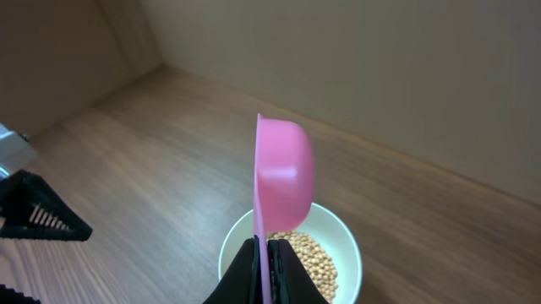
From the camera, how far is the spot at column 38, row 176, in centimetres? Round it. The spot at column 38, row 176 sits about 26 cm away.
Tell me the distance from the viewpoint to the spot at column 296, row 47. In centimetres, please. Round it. Roughly 55 cm from the viewpoint.
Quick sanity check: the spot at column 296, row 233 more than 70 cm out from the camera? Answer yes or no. No
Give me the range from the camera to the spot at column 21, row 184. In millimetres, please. Close to 248 mm.
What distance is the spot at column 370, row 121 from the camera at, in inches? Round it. Depth: 21 in.
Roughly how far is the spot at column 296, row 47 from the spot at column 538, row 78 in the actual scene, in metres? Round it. Looks like 0.37 m.
